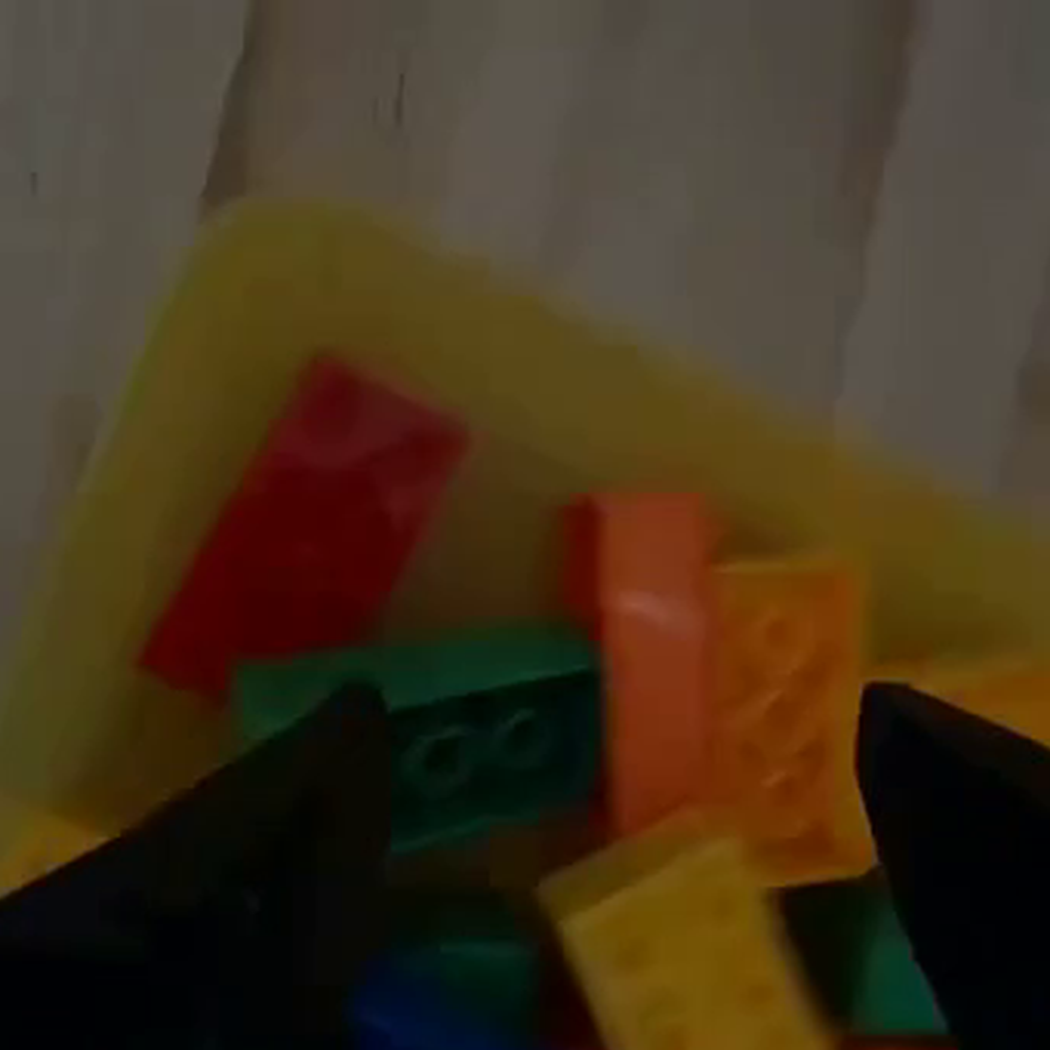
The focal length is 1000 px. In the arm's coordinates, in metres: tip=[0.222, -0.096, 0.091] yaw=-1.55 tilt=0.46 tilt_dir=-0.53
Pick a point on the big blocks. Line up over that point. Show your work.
Big blocks: at (614, 755)
Spot straight below the gripper: (513, 689)
Gap right in the image ≈ 0.018 m
Gap up in the image ≈ -0.011 m
Image right, in the arm's axes = (cos(yaw), sin(yaw)) = (cos(-1.55), sin(-1.55)) = (0.021, -1.000)
Image up, in the arm's axes = (-sin(yaw), cos(yaw)) = (1.000, 0.021)
Move = gap right × image right + gap up × image up = 0.018 × (0.021, -1.000) + (-0.011) × (1.000, 0.021) = (-0.011, -0.018) m
Goal = tip + move = (0.222, -0.096) + (-0.011, -0.018) = (0.211, -0.114) m
Distance to move = √((-0.011)² + (-0.018)²) = 0.021 m
Lined up before moving (within 0.02 m)? 0.021 ≥ 0.02, so no
